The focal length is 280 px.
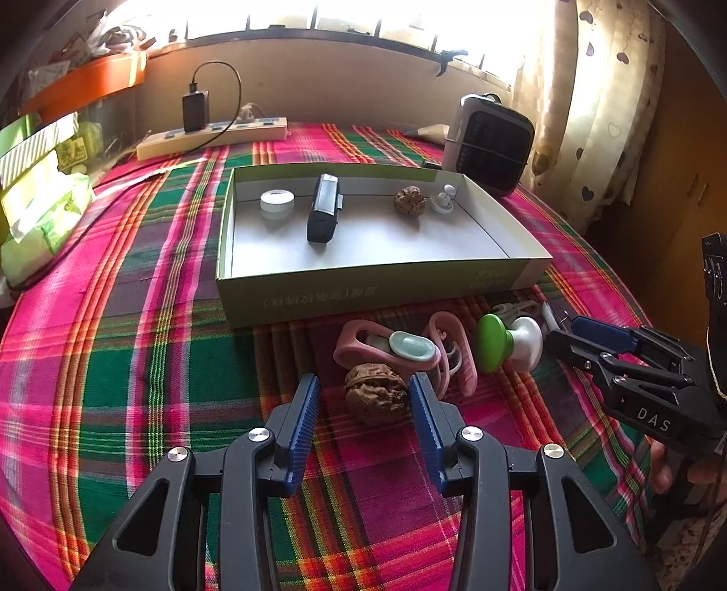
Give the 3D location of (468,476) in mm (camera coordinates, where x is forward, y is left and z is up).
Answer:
(63, -29, -46)

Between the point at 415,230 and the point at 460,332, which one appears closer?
the point at 460,332

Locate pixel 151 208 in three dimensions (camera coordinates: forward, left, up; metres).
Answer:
(0.202, 0.207, 0.098)

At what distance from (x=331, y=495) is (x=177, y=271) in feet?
0.541

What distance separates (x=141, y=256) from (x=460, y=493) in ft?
0.789

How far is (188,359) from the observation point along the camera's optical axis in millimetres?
124

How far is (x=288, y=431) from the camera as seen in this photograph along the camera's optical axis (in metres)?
0.079

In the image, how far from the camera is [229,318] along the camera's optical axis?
0.131 metres

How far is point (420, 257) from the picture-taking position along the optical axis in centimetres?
20.8

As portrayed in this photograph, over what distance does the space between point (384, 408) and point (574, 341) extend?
128 mm

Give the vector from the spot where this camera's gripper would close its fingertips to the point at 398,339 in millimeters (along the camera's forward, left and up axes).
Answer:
(-2, -16, 21)

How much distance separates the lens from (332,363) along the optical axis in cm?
13.9

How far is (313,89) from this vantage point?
1.483 feet

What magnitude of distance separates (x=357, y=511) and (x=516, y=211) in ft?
1.276

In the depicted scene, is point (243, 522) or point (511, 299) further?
point (511, 299)

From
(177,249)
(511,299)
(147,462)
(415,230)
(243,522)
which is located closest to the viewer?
(243,522)

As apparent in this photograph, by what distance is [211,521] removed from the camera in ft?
0.256

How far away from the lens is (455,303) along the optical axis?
184mm

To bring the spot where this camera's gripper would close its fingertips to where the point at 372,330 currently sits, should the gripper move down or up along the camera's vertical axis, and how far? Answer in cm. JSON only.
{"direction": "up", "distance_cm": 2.4}

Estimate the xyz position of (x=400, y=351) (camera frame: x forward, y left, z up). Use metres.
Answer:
(0.125, -0.017, -0.019)

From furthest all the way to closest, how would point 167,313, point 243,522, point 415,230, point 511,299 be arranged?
point 415,230 → point 511,299 → point 167,313 → point 243,522

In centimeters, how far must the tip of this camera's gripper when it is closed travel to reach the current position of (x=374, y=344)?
1.9

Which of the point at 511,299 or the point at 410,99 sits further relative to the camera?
the point at 410,99

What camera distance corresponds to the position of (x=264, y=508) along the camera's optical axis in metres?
0.056

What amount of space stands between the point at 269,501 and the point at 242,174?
0.233m

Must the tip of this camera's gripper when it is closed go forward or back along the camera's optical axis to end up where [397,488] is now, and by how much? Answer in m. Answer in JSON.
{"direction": "back", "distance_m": 0.027}

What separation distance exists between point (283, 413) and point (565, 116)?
66.0cm
